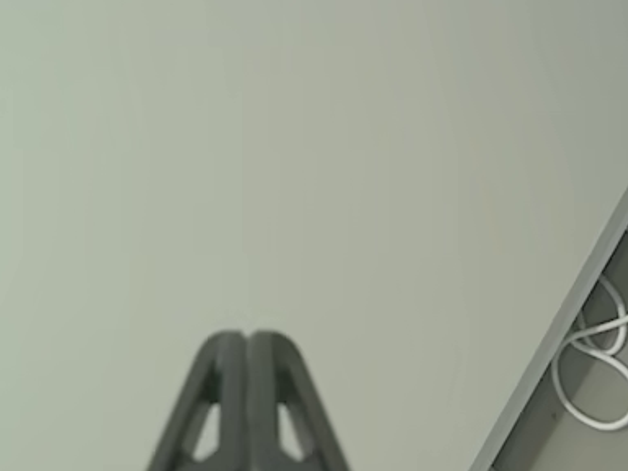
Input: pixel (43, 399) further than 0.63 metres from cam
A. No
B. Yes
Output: B
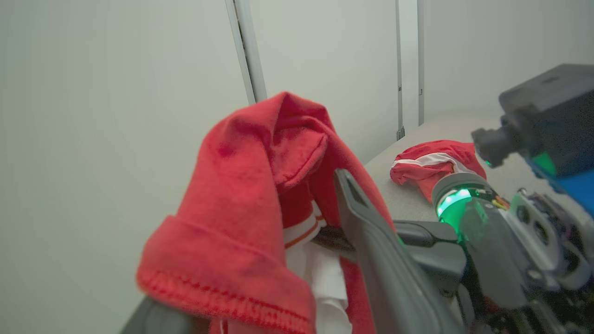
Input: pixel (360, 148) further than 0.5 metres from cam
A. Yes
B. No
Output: A
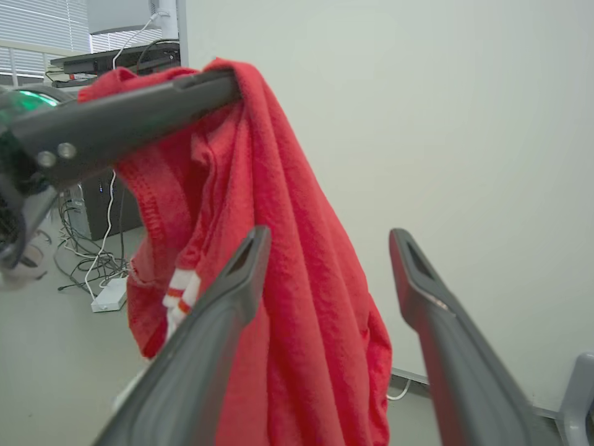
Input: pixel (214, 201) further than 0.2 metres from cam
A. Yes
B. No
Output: B
